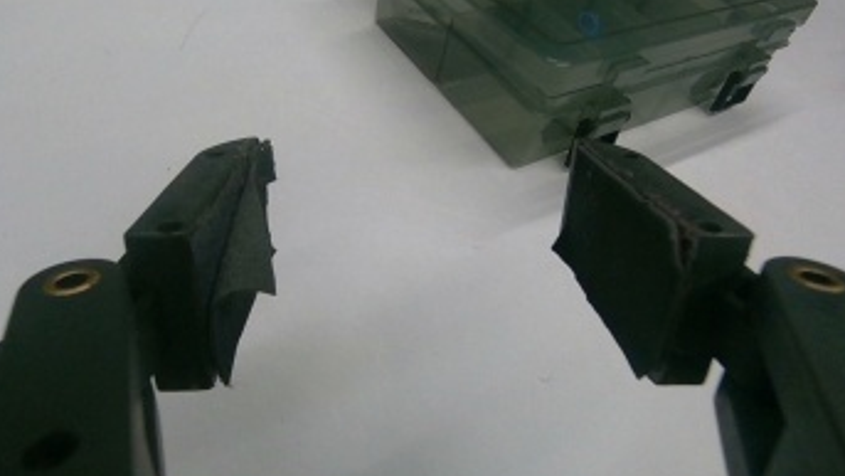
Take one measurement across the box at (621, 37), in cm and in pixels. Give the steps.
Physical span ~ 21.1 cm
Edges: (404, 51), (797, 26)
Span in the image = sqrt((797 - 404)**2 + (51 - 26)**2) = 394 px
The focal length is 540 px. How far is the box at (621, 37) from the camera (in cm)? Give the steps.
Depth = focal length * physical span / span in the image = 540 * 21.1 / 394 = 28.9 cm
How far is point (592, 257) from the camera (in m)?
0.10
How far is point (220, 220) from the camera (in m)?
0.09
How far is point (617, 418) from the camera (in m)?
0.17
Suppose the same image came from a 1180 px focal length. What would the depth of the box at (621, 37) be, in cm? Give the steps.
Depth = focal length * physical span / span in the image = 1180 * 21.1 / 394 = 63.2 cm
